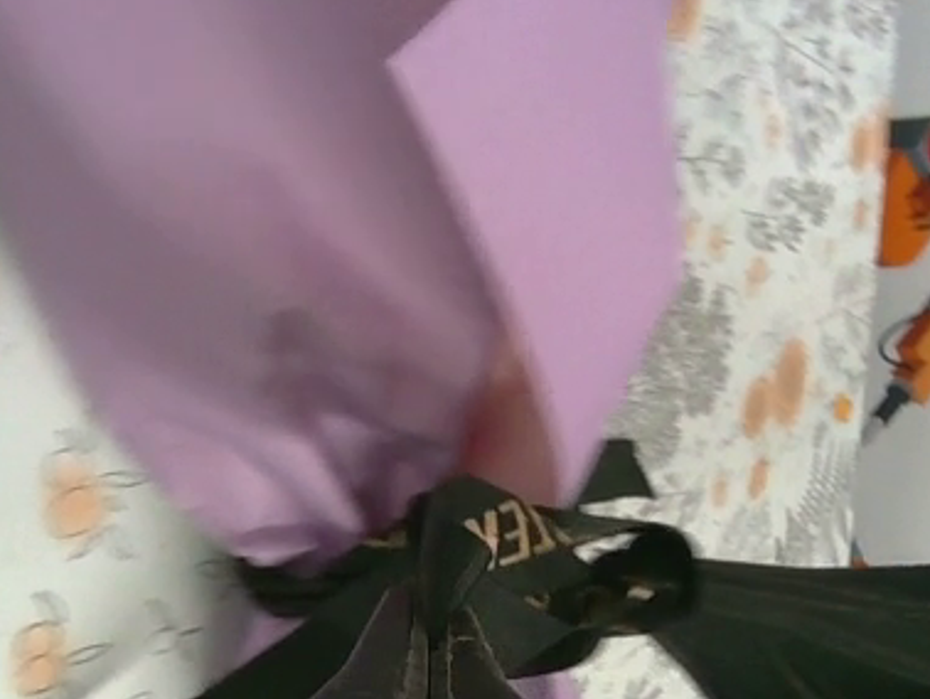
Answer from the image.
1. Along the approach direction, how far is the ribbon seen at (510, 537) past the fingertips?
3.2 centimetres.
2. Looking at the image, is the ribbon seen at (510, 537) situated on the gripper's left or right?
Right.
